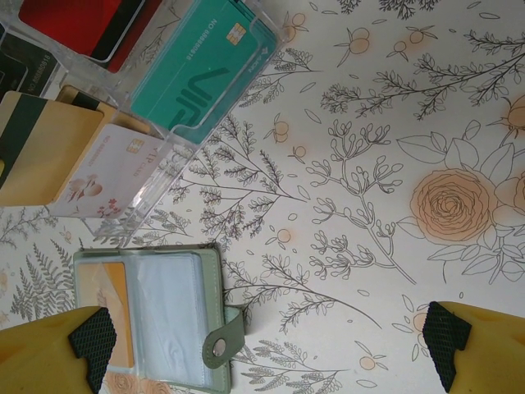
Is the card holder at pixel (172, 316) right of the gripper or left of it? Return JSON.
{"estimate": "left"}
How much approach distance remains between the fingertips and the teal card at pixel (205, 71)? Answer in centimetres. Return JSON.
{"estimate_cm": 14.2}
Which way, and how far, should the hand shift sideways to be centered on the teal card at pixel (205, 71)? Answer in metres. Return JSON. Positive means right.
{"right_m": -0.037}
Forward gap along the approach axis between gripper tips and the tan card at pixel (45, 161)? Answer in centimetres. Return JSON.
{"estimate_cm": 12.1}
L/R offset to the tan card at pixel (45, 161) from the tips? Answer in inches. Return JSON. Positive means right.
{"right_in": -5.4}
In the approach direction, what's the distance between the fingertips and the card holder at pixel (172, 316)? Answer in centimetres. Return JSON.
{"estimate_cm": 10.8}
